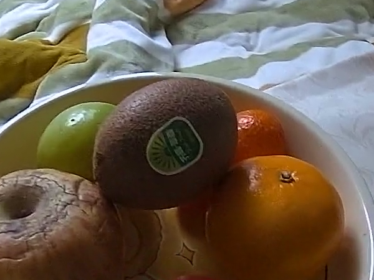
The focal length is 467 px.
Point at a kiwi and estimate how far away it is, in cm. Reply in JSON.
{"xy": [166, 140], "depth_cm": 15.5}
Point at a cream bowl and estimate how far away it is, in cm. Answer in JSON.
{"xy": [369, 248], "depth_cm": 18.3}
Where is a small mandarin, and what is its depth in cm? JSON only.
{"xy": [260, 136], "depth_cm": 21.4}
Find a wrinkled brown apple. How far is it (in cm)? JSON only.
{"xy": [32, 248], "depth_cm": 14.0}
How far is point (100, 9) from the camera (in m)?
0.60
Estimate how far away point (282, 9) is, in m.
0.71
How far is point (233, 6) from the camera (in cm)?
71.5
